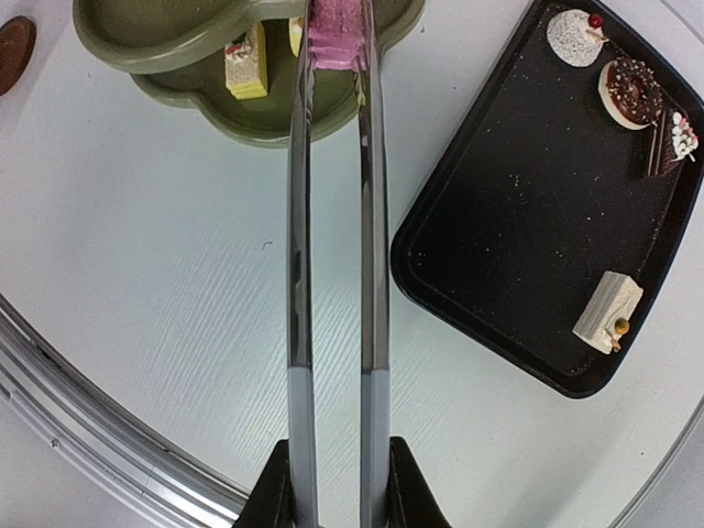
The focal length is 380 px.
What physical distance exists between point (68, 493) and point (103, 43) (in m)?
0.499

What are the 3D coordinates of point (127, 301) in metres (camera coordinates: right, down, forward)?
(-0.202, 0.035, 0.312)

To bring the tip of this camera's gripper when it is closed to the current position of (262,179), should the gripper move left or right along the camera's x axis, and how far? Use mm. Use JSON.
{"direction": "left", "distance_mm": 66}

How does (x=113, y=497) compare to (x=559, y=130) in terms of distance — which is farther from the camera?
(x=113, y=497)

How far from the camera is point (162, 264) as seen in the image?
307mm

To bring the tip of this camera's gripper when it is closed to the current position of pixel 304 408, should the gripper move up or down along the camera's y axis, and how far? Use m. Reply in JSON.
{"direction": "up", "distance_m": 0.024}

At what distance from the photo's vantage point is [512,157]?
28.6 cm

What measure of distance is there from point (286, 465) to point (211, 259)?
25.5 centimetres

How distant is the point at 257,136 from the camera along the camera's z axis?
28.0cm

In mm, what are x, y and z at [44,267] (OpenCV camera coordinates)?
(-317, 4, 314)

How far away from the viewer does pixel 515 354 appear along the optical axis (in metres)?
0.280

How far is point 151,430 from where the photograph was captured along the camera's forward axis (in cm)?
32.4

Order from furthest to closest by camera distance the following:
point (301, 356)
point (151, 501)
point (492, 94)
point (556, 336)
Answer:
1. point (151, 501)
2. point (556, 336)
3. point (492, 94)
4. point (301, 356)

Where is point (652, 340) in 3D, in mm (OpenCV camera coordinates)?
(316, 78, 293)

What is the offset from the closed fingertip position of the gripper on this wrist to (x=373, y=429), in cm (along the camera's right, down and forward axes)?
(0.6, -1.9, -2.2)

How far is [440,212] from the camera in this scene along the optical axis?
0.959 feet

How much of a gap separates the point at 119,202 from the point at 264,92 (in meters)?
0.167

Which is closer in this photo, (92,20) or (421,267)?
(92,20)

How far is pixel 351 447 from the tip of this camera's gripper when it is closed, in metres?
0.248

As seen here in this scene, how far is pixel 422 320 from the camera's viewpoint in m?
0.301

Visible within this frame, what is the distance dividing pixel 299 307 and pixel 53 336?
0.397m

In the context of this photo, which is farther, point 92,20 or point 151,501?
point 151,501

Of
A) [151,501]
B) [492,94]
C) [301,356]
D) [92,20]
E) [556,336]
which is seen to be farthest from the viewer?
[151,501]

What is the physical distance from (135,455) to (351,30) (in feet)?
1.341

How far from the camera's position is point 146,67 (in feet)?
0.532

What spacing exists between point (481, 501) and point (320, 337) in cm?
24.0

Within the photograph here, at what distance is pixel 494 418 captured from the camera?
0.306m
